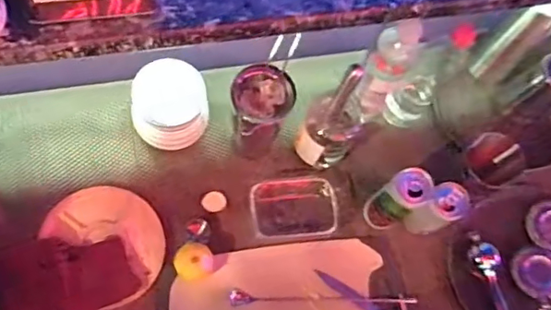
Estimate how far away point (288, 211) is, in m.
0.84
